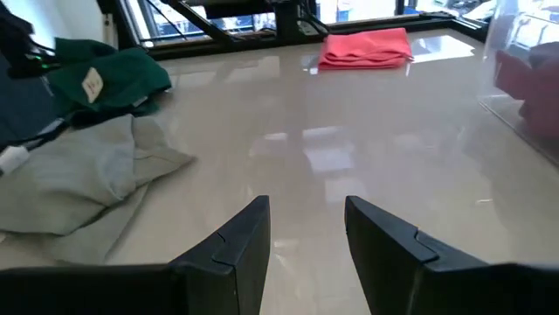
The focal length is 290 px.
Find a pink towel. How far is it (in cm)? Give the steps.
Position in the image: (367, 45)
Edges: (321, 53), (409, 47)
Size in the image = √((409 - 321)² + (53 - 47)²) = 88 px
Actual size ≈ 16.0 cm
Depth = focal length · actual size / size in the image = 290 · 16.0 / 88 = 52.7 cm
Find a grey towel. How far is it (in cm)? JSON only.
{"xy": [79, 183], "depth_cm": 26.1}
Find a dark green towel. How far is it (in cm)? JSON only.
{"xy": [110, 74], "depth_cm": 40.7}
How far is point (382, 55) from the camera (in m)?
0.51
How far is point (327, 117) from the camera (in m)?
0.38
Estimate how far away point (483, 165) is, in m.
0.28
